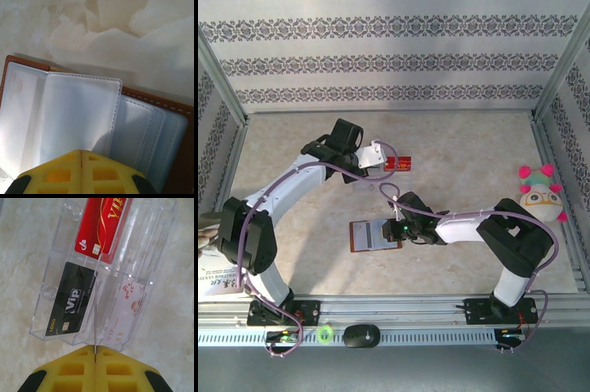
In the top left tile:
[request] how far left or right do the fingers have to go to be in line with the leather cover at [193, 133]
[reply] Right: 4.8 centimetres.
